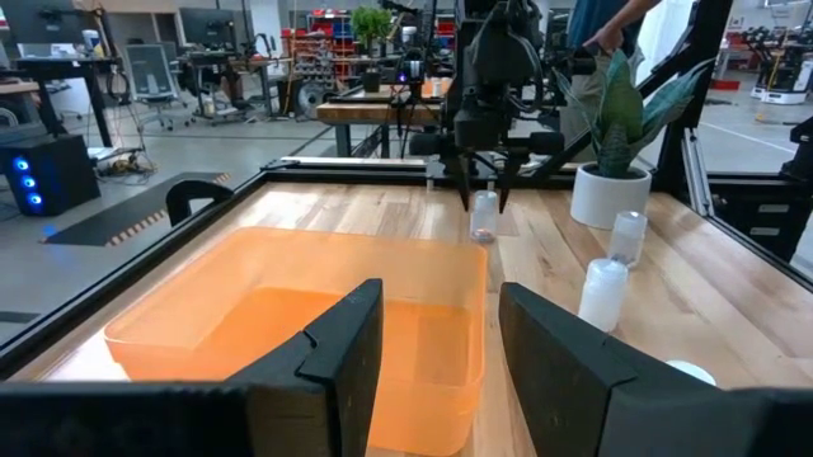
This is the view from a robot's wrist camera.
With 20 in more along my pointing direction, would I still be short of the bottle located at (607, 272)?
No.
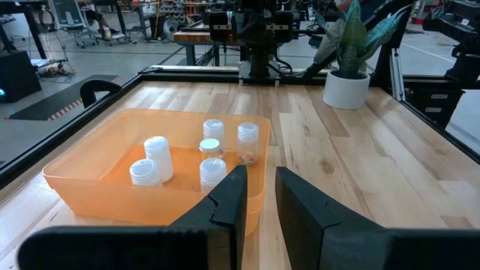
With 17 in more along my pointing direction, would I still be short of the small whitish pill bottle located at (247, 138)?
No.
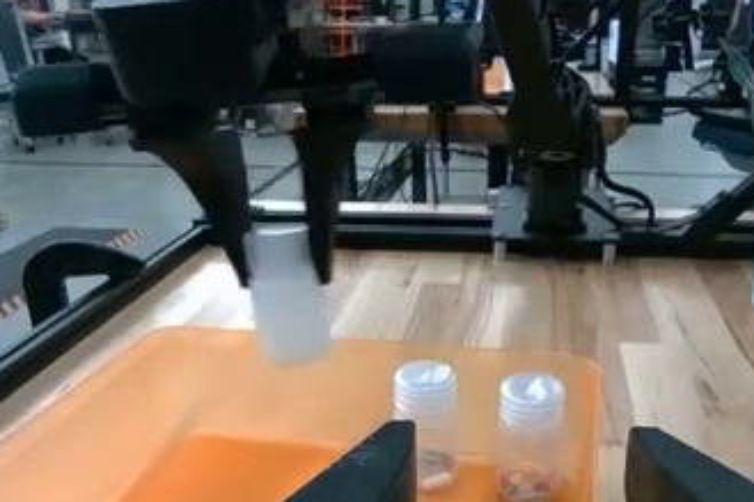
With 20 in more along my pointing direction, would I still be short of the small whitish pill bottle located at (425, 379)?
No.
